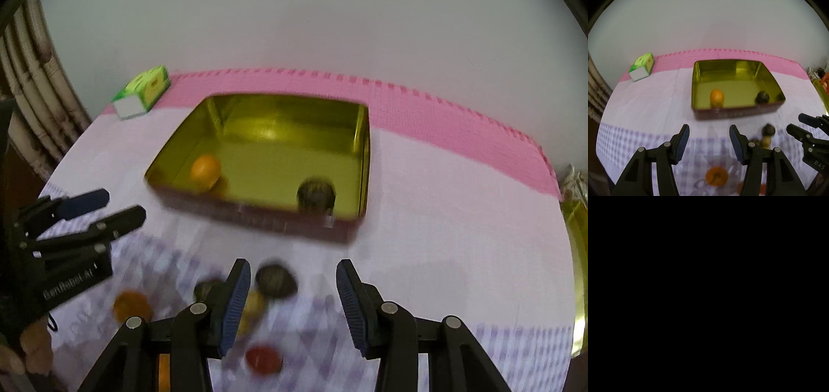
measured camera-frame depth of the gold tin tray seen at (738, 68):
30 cm
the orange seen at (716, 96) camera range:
21 cm
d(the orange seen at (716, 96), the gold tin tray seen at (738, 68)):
16 cm
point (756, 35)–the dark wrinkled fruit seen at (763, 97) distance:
35 cm
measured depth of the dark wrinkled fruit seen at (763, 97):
22 cm
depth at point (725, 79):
29 cm
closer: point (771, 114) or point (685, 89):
Point (771, 114)
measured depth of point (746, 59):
36 cm
